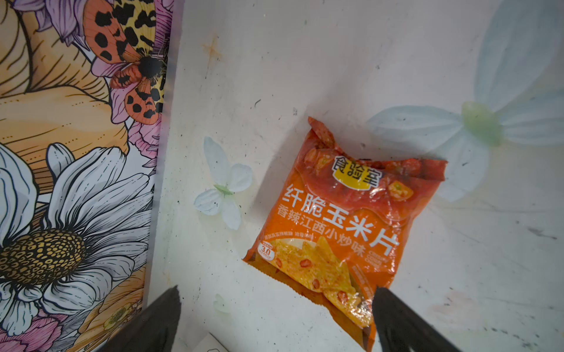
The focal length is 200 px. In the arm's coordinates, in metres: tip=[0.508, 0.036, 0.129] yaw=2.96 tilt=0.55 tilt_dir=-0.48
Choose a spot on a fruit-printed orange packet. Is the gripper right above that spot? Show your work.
Fruit-printed orange packet: pixel (330, 243)
Spot straight below the gripper: (322, 225)
Gap right in the picture ≈ 0.007 m
Gap up in the picture ≈ -0.012 m
Picture right, in the arm's axes = (cos(yaw), sin(yaw)) = (cos(2.96), sin(2.96)) = (-0.984, 0.181)
Picture up, in the arm's axes = (-sin(yaw), cos(yaw)) = (-0.181, -0.984)
Move = gap right × picture right + gap up × picture up = 0.007 × (-0.984, 0.181) + (-0.012) × (-0.181, -0.984) = (-0.005, 0.013) m
New position = tip + move = (0.508, 0.036) + (-0.005, 0.013) = (0.503, 0.049) m
Distance to move = √((-0.005)² + 0.013²) = 0.014 m
Lined up (within 0.02 m)? 0.014 < 0.02, so yes
